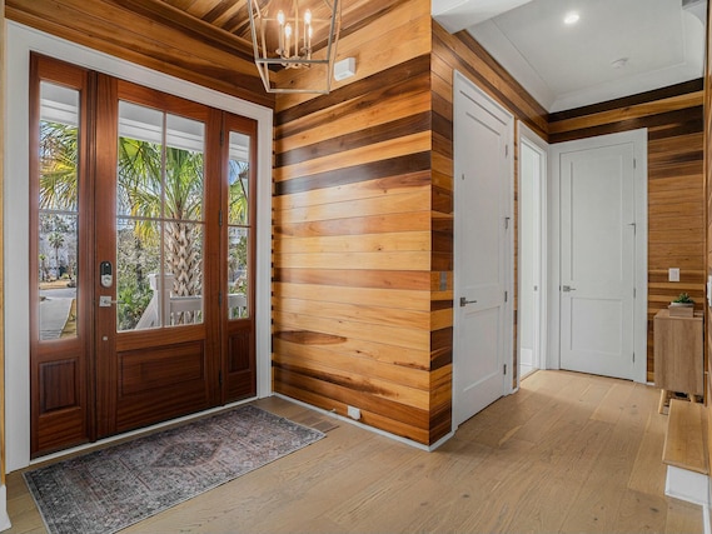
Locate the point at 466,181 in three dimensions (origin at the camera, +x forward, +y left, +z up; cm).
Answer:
(296, -81, 62)

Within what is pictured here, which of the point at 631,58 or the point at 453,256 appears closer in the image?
the point at 453,256

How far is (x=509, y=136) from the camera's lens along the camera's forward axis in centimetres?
360

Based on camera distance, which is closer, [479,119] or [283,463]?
[283,463]

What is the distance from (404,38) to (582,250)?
2957 mm

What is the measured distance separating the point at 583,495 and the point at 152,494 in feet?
7.38

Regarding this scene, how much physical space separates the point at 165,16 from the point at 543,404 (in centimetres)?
422

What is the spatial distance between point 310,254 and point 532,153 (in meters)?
2.91

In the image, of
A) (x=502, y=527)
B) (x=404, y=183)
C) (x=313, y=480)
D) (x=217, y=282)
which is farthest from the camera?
(x=217, y=282)

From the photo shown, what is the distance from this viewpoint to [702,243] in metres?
3.61

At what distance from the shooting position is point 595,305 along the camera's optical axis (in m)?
4.22

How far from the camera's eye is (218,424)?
299 cm

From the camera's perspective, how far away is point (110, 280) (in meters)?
2.72

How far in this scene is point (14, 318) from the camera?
2331 mm

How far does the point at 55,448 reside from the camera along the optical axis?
251cm

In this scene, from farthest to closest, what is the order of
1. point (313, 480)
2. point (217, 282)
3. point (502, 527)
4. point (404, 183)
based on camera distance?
point (217, 282) → point (404, 183) → point (313, 480) → point (502, 527)

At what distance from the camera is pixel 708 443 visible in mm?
1939

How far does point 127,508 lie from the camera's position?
2001 millimetres

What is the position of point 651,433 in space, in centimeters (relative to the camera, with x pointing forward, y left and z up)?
(285, -209, -118)

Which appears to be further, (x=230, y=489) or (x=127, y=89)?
(x=127, y=89)

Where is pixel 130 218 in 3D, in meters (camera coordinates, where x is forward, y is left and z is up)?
(2.82, 1.56, 0.34)

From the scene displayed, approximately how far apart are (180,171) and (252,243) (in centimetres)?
81

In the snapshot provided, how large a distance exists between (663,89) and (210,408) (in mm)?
4999
